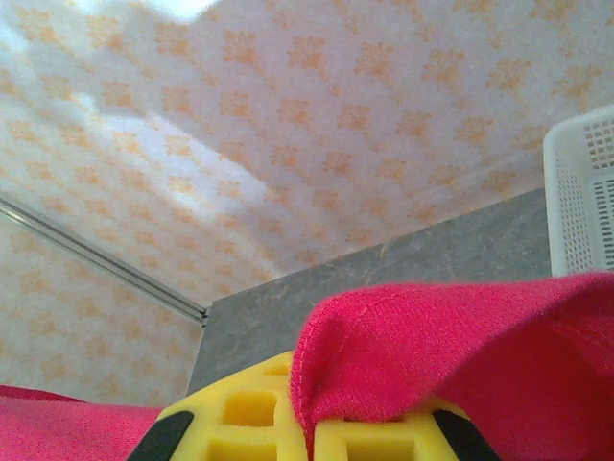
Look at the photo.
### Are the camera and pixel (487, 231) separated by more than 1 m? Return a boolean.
false

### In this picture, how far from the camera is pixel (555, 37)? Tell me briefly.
Approximately 0.474 m.

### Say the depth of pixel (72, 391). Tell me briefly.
Somewhere near 0.782 m.

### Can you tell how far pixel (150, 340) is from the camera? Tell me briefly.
About 0.963 m from the camera.

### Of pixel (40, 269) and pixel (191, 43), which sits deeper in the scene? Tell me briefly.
Pixel (40, 269) is the farther one.

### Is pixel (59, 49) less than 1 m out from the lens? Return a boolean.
true

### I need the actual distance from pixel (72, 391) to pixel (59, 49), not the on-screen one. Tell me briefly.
approx 0.665 m

